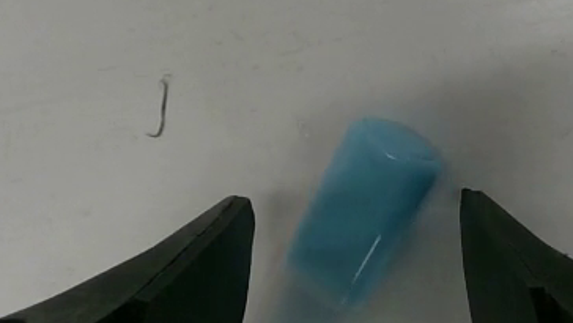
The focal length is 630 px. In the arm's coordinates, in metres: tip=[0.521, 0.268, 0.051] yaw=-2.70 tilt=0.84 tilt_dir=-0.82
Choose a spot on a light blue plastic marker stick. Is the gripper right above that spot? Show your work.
Light blue plastic marker stick: pixel (380, 177)
Where the gripper would land: (365, 201)
Offset right in the image ≈ 0.004 m
Offset up in the image ≈ 0.006 m
Image right, in the arm's axes = (cos(yaw), sin(yaw)) = (cos(-2.70), sin(-2.70)) = (-0.904, -0.427)
Image up, in the arm's axes = (-sin(yaw), cos(yaw)) = (0.427, -0.904)
Move = offset right × image right + offset up × image up = 0.004 × (-0.904, -0.427) + 0.006 × (0.427, -0.904) = (-0.001, -0.007) m
Target = tip + move = (0.521, 0.268) + (-0.001, -0.007) = (0.520, 0.261) m
Length of the move = √((-0.001)² + (-0.007)²) = 0.007 m
Lined up (within 0.02 m)? 0.007 < 0.02, so yes
